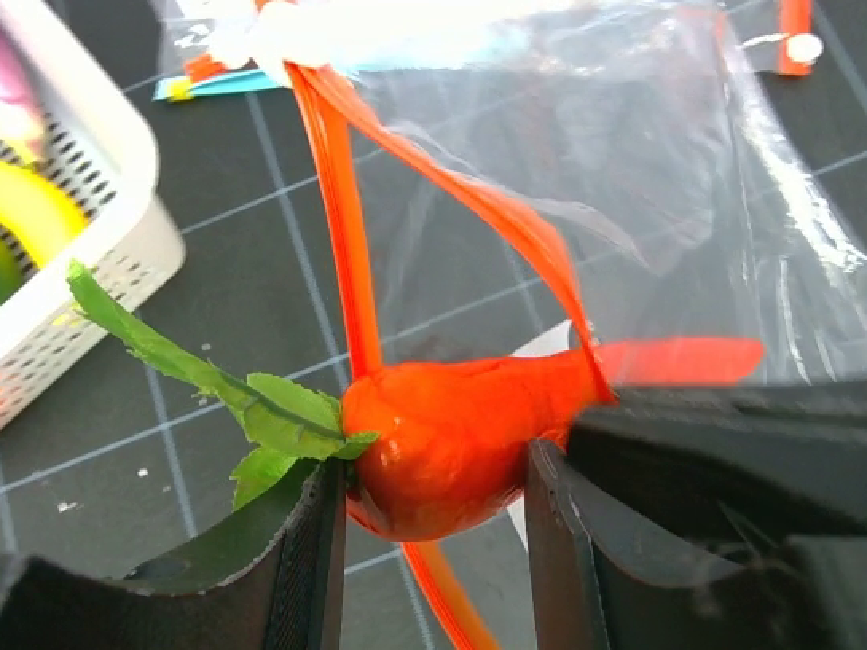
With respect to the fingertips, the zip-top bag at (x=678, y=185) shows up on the right side of the frame.
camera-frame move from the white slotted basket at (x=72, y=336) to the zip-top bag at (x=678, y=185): 12.6 in right, 3.2 in up and 0.4 in forward
